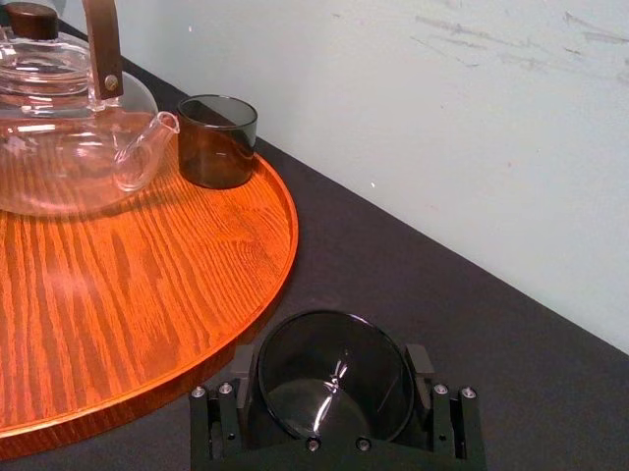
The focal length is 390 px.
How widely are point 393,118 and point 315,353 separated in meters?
0.224

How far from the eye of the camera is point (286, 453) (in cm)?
11.7

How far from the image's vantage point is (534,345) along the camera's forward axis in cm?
26.9

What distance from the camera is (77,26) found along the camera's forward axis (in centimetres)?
62.5

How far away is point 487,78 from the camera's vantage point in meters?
0.275

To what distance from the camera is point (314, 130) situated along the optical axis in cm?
39.6

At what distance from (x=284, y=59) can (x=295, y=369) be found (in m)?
0.313

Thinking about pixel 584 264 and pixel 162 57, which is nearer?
pixel 584 264

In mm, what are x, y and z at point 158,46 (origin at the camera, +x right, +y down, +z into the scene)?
(-210, -260, 510)

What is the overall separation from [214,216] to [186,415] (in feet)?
0.534

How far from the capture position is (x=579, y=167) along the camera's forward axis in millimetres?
260

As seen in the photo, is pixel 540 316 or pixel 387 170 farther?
pixel 387 170

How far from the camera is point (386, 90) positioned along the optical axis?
0.328 metres

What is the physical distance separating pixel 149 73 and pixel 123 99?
334 mm

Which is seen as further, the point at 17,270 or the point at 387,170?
the point at 387,170

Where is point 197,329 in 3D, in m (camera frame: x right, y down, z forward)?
(-0.070, 0.051, 0.225)

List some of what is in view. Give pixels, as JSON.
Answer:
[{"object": "clear teapot", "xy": [70, 127]}, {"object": "dark smoked glass", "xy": [332, 373]}]

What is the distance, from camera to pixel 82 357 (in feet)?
0.649
